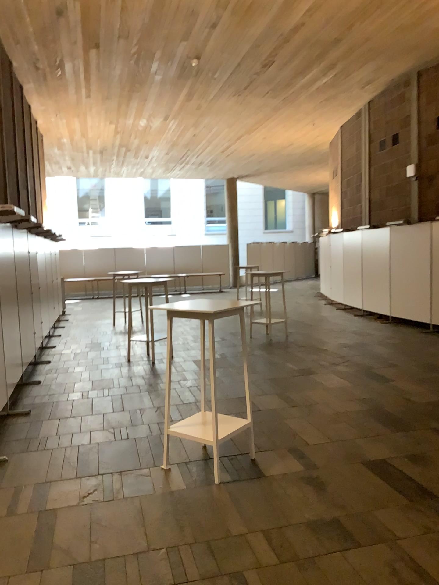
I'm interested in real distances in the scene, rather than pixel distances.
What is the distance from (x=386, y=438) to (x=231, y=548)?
183 centimetres

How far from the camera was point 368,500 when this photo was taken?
2.95 meters

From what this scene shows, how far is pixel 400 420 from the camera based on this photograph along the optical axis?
4.21 meters

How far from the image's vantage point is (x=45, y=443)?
4.00 meters

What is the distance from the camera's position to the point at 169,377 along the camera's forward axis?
356cm

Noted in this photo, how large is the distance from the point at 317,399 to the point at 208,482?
6.21 feet

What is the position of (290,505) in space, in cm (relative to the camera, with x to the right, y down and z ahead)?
(43, 132, 294)

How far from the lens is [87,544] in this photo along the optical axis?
2617 mm

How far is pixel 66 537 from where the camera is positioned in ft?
8.82

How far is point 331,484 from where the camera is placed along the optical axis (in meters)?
3.16

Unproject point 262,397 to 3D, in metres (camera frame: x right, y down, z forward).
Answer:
(0.45, 1.14, 4.98)

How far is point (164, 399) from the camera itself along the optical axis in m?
3.48

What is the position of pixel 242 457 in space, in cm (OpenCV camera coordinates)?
(18, 127, 361)

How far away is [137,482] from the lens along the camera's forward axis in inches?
129
